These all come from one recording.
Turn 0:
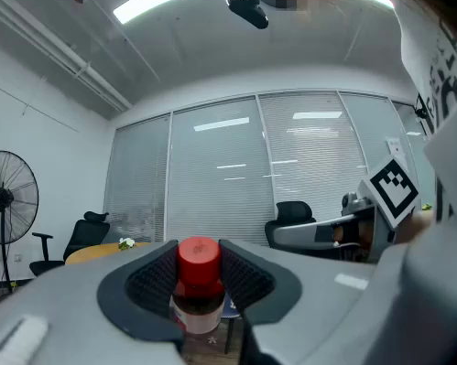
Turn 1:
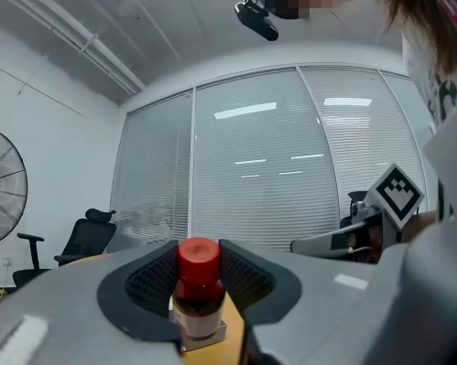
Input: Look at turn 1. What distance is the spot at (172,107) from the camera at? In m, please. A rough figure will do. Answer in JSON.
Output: {"result_m": 1.4}
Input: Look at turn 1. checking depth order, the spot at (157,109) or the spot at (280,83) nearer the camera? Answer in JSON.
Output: {"result": "spot at (280,83)"}
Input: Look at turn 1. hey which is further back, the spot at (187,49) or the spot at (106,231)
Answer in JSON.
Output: {"result": "spot at (187,49)"}
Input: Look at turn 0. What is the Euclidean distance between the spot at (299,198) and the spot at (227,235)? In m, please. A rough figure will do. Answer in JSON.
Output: {"result_m": 0.8}
